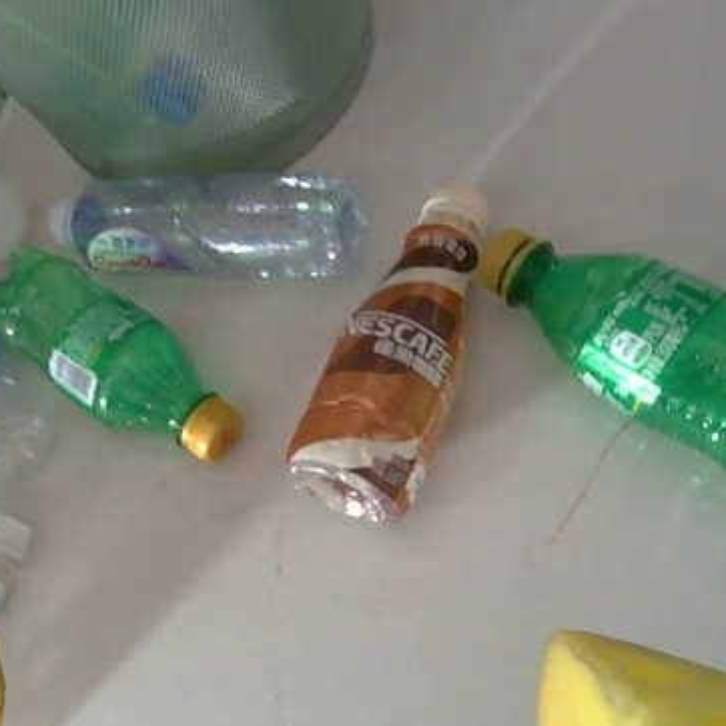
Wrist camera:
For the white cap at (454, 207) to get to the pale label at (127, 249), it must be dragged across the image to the left.
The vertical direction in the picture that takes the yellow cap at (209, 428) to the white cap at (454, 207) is up.
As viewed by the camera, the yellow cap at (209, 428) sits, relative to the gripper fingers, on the left.
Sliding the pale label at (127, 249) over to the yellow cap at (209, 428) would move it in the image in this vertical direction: down.
